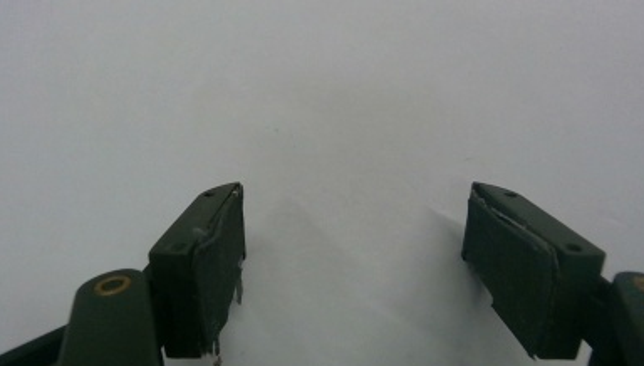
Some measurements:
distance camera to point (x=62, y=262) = 0.114 meters.
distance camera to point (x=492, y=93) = 0.150 meters.
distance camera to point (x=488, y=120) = 0.143 meters.
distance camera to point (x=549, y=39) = 0.166 meters.
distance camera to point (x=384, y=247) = 0.117 meters.
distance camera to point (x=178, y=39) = 0.165 meters.
